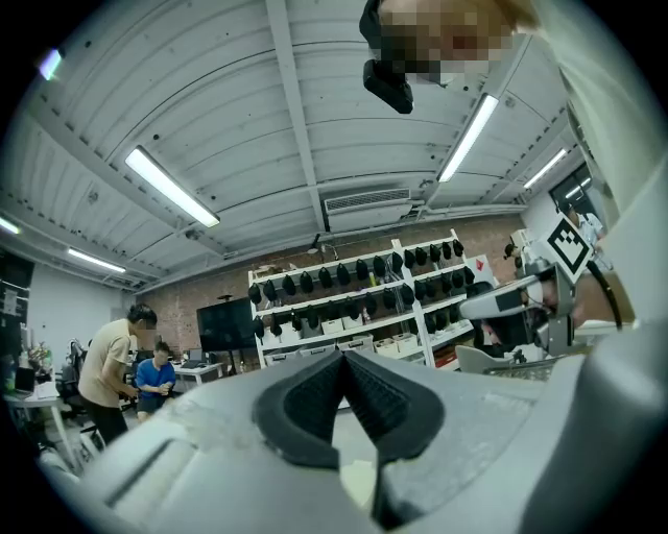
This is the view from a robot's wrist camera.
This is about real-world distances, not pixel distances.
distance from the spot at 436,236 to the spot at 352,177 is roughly 1.9 m
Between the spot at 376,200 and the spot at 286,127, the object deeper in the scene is the spot at 376,200.
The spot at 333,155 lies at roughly 1.5 m from the camera.
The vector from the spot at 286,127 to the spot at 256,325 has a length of 2.1 m.
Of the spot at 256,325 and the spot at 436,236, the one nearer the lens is the spot at 256,325.
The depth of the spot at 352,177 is 1.7 m.
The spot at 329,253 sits 2.4 m from the camera.
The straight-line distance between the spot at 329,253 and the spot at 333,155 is 1.3 m.
